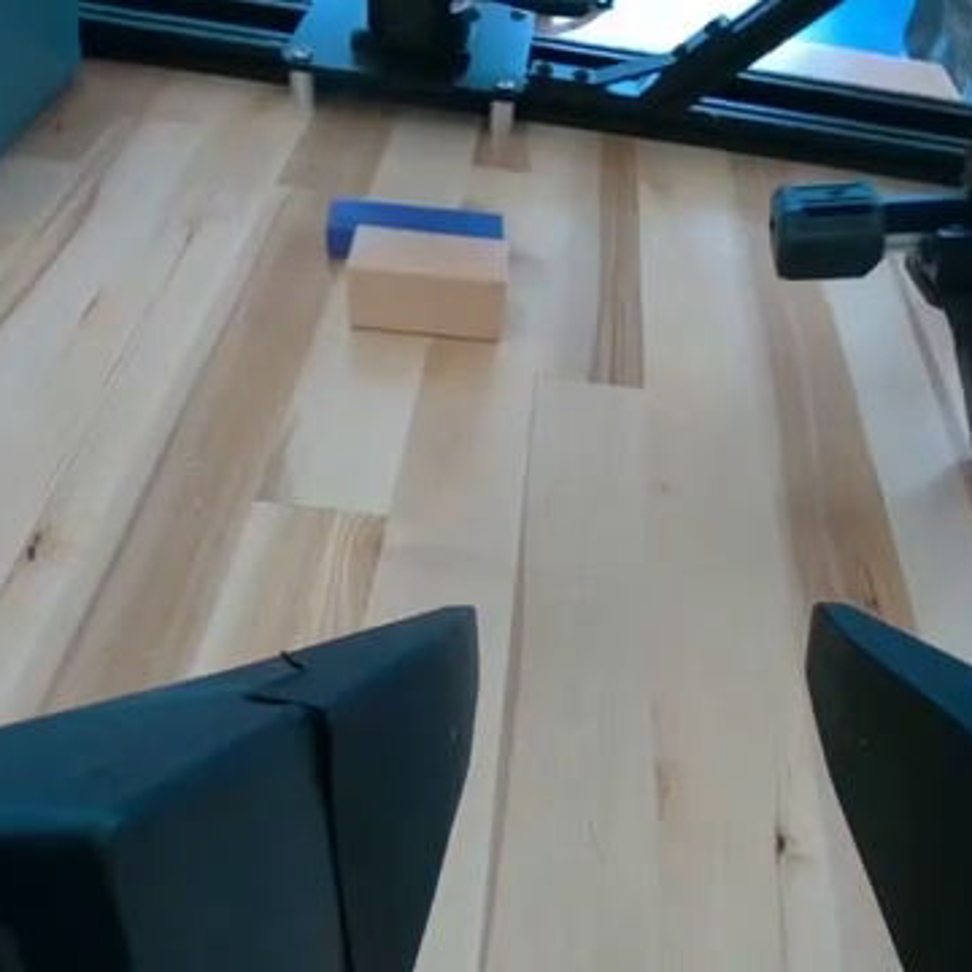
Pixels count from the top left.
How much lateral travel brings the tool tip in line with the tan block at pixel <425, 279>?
Left: 64 millimeters.
